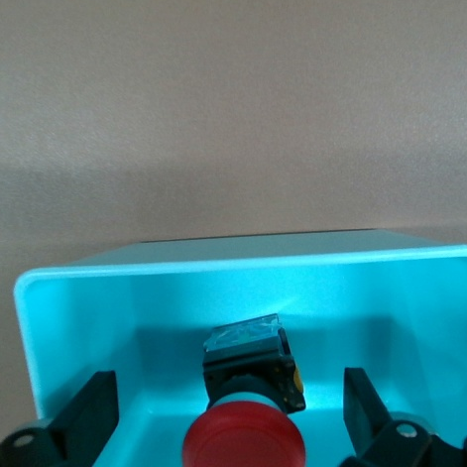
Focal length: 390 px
In gripper terms, how much left/right and up/down until the tool tip points at the cyan bin @ (452, 319)?
A) right 3.1 in, up 1.4 in B) right 3.1 in, down 1.4 in C) left 3.1 in, up 1.4 in D) left 3.1 in, down 1.4 in
A
What's the horizontal offset of the red button @ (245, 442) from the tool tip in this view (inches)?
Right 0.3 in.
